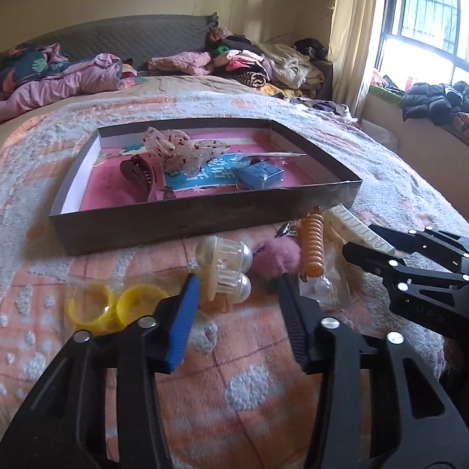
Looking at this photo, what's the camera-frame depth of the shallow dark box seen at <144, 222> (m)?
About 0.153 meters
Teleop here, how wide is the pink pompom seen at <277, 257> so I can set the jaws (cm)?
About 3.4 centimeters
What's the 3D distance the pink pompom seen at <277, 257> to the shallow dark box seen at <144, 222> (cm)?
About 9.5 centimeters
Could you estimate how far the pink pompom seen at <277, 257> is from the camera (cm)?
About 14.5 centimeters
